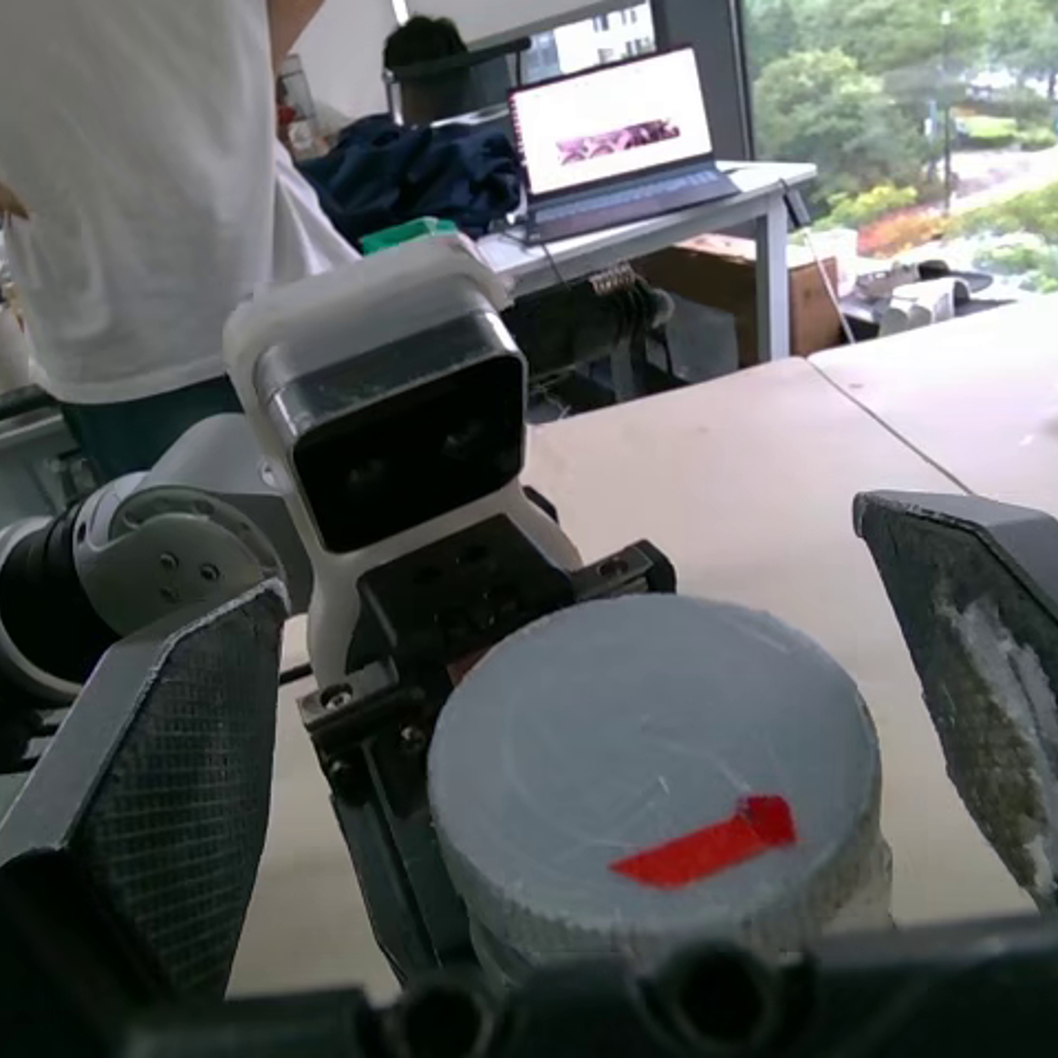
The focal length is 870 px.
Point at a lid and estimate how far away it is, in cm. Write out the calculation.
Location: (646, 761)
Opposite edges: (431, 802), (881, 757)
Size in the image = √((881 − 431)² + (802 − 757)²) = 452 px
True size ≈ 4.0 cm
Depth = focal length × true size / size in the image = 870 × 4.0 / 452 = 7.7 cm
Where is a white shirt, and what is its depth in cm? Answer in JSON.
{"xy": [65, 201], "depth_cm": 91.5}
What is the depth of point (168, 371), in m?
0.981
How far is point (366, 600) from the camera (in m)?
0.149
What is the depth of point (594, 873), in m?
0.072
